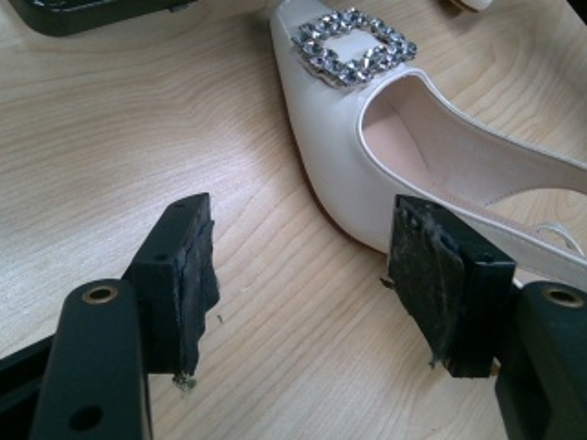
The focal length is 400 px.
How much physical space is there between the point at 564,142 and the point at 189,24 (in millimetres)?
303

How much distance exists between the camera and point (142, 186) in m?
0.154

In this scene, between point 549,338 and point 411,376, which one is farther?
point 411,376

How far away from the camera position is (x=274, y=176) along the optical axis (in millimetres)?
186

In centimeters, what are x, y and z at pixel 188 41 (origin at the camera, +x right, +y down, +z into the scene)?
(-5.2, -8.8, 19.0)

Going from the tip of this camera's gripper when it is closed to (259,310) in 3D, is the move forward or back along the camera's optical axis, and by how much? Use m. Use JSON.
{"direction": "forward", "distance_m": 0.047}

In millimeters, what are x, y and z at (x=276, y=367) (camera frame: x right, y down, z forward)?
(-7, 58, 155)

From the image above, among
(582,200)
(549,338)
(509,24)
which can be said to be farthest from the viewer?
(509,24)

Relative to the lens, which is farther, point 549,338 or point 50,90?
point 50,90

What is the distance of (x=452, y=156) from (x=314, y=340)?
4.45 inches

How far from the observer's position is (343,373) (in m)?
0.168

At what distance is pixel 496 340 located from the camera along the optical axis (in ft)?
0.259

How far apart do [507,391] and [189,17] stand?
7.94 inches

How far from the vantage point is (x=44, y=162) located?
139 mm

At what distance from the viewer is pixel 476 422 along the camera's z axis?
19.2 cm

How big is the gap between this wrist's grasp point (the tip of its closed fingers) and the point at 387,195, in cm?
6.6

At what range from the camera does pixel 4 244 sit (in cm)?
12.4

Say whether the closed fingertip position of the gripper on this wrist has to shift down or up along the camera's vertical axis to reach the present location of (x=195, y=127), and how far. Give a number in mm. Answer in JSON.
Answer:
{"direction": "up", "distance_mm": 48}

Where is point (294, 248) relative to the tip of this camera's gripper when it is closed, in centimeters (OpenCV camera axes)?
(-0.1, 0.6, 6.5)

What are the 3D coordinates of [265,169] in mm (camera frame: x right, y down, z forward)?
(-14, -24, 185)

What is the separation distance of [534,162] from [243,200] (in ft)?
0.417

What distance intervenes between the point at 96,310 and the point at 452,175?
18.5 cm

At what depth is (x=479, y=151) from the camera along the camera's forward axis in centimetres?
19.3

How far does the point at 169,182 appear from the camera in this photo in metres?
0.160

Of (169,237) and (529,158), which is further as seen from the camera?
(529,158)

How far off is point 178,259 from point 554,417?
0.064 m

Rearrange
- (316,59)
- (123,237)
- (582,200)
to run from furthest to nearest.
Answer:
(582,200) > (316,59) > (123,237)
